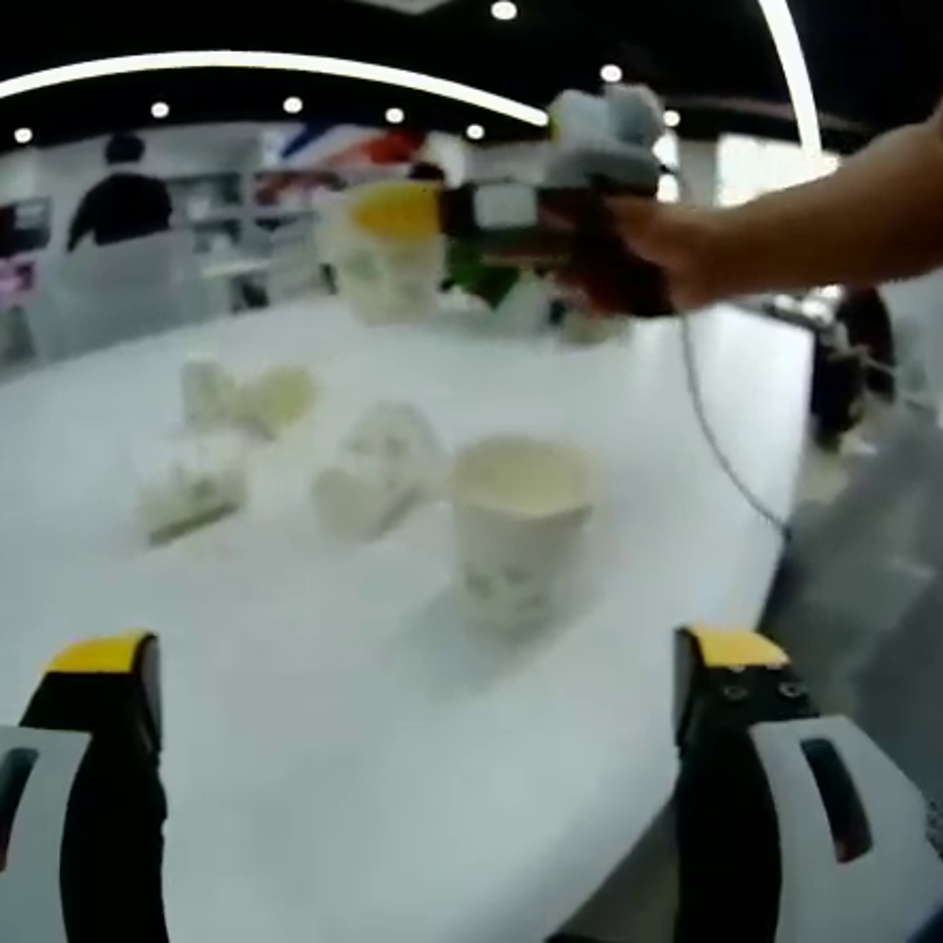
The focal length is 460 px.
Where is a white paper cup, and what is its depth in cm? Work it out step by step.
Pixel: (517, 489)
Edges: (455, 535), (583, 523)
Apparent size = √((583 - 455)² + (535 - 523)²) = 129 px
Physical size ≈ 5.6 cm
Depth = focal length × physical size / apparent size = 460 × 5.6 / 129 = 20.0 cm
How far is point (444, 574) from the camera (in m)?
0.280
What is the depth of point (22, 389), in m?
0.691
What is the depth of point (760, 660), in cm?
7.0
